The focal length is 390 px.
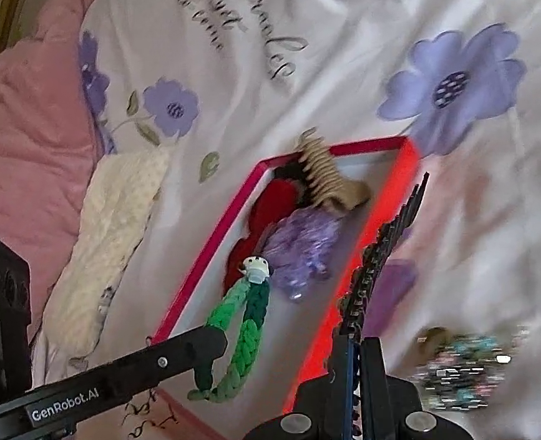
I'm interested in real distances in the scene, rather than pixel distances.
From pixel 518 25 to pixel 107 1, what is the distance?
0.723 metres

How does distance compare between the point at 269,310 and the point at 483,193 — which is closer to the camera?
the point at 483,193

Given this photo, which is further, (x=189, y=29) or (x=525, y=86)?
(x=189, y=29)

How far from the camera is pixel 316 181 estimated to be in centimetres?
32.4

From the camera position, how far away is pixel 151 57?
66.3 cm

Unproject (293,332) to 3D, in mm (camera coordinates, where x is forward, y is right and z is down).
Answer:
(293, 17, 88)

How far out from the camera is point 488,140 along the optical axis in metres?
0.270

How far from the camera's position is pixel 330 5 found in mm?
452

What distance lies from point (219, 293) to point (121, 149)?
2.015 feet

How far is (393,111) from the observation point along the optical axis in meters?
0.374

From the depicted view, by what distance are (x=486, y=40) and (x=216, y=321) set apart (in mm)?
351

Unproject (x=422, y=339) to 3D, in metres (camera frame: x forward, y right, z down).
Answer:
(0.207, 0.088, 0.071)

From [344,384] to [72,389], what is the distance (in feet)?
0.373

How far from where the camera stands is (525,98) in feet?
0.839

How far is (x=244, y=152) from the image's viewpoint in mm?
546

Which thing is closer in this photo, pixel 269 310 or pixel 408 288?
pixel 408 288

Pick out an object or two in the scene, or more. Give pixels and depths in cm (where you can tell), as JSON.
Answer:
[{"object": "comb", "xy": [386, 249]}, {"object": "braid", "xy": [236, 325], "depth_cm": 23.2}]

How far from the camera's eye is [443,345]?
0.632ft
